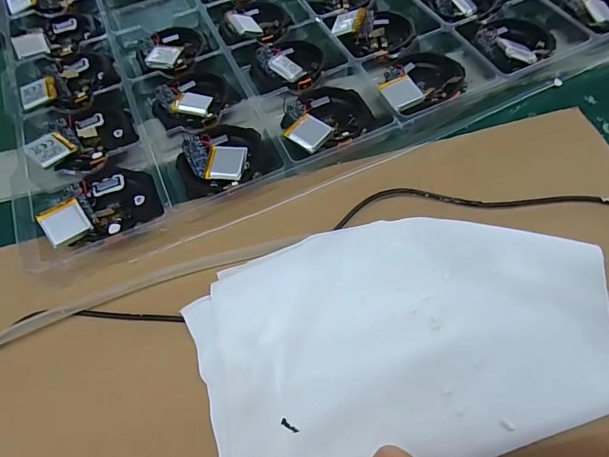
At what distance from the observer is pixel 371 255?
0.210 metres

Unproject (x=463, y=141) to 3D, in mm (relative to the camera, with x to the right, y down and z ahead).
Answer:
(95, -52, 244)

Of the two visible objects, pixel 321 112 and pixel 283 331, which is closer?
pixel 283 331

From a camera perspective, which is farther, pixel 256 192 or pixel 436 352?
pixel 256 192

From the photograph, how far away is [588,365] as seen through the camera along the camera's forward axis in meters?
0.178

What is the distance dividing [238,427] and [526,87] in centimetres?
26.8

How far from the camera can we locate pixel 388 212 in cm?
22.7

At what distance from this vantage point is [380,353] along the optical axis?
0.627 ft

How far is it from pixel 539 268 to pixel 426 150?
0.090 m

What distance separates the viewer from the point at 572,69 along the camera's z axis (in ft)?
0.887

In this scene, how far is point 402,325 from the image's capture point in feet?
0.643

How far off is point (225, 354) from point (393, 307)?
8.3cm

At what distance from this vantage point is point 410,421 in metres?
0.176

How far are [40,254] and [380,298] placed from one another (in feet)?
0.579

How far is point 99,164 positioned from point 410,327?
20.3 cm

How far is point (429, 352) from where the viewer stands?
0.189 meters

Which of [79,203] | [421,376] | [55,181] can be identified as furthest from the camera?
[55,181]

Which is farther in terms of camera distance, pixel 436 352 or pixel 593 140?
pixel 593 140

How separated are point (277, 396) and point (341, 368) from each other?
3.2 centimetres

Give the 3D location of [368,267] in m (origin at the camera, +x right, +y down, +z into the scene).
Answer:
(0.033, 0.020, 0.208)

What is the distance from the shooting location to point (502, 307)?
19.4 centimetres

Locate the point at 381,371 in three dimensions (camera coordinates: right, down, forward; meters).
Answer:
(0.035, 0.065, 0.187)

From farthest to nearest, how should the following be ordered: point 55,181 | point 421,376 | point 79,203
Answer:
point 55,181 → point 79,203 → point 421,376
